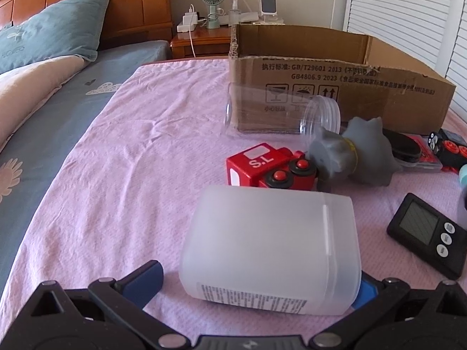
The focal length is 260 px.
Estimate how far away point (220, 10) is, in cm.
91.6
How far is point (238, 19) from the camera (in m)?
0.976
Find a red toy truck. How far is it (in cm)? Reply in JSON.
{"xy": [270, 170], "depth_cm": 17.6}
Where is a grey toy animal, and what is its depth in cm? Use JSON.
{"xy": [355, 154], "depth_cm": 17.7}
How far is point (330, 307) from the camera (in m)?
0.110
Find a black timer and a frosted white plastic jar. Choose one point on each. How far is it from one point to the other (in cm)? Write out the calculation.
Black timer: pixel (428, 234), depth ≈ 16.1 cm
Frosted white plastic jar: pixel (270, 250), depth ≈ 11.4 cm
Offset in the image plane ≈ 12.2 cm
Depth offset = 16.1 − 11.4 = 4.7 cm
Total distance = √(offset in the image plane² + depth offset²) = √(12.2² + 4.7²) = 13.1 cm
